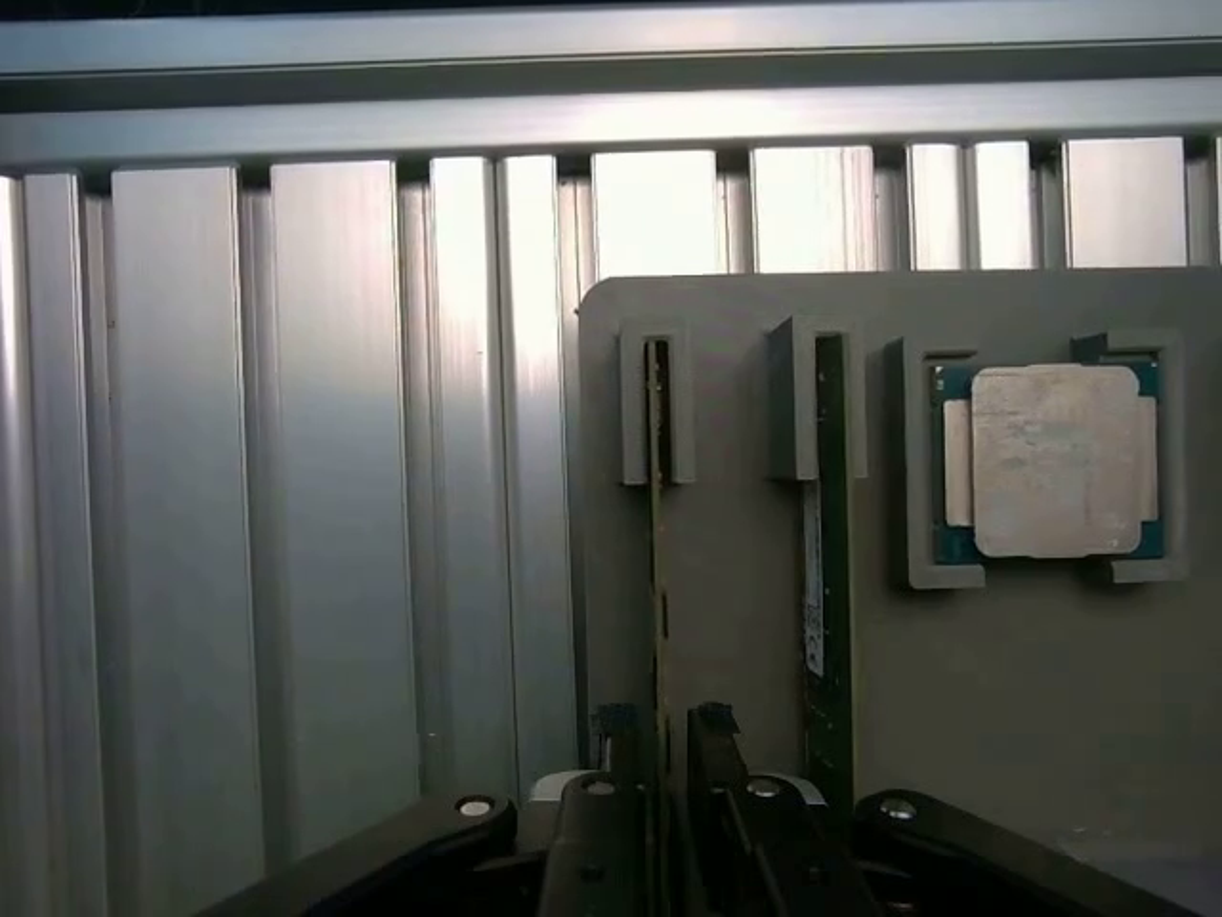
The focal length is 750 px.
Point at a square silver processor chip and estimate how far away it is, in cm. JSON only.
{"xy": [1054, 465], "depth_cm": 16.7}
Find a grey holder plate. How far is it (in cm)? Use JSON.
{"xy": [736, 633], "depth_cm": 18.0}
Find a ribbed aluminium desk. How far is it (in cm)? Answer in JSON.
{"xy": [289, 537], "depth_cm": 18.6}
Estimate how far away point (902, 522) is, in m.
0.175
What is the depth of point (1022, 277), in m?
0.182
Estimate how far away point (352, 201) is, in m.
0.188
